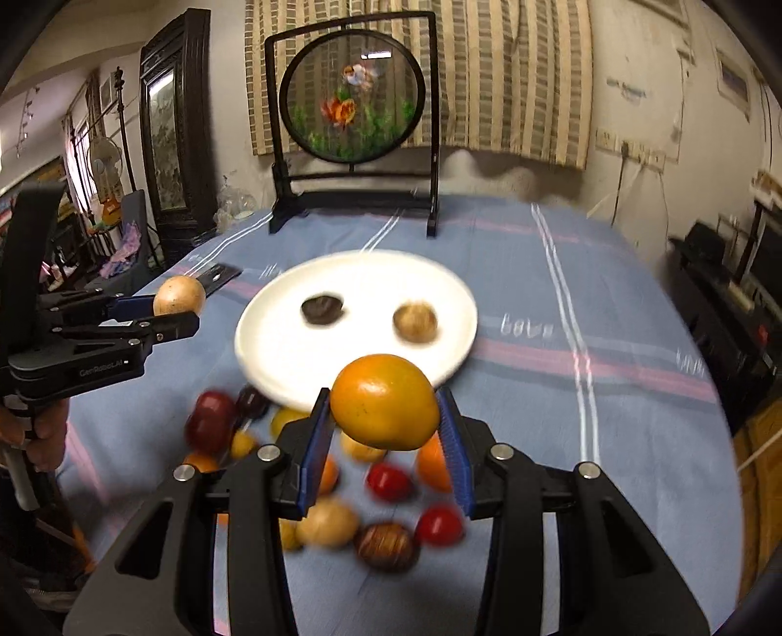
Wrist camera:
<question>To be centred horizontally in the shot, must the pale round fruit seen at x=180, y=294 move to the right or to the left?</question>
<answer>right</answer>
<question>Suppose the pale round fruit seen at x=180, y=294 doesn't move. Would the orange fruit seen at x=384, y=402 have to travel farther from the camera or closer to the camera to reach it?</question>
<answer>farther</answer>
<question>To get to the orange fruit seen at x=384, y=402, must the pale round fruit seen at x=180, y=294 move right or left in the picture?</question>
<answer>right</answer>
<question>Hey, can you tell me if the orange fruit seen at x=384, y=402 is wider than 1 inch? True or false?</question>
<answer>true</answer>
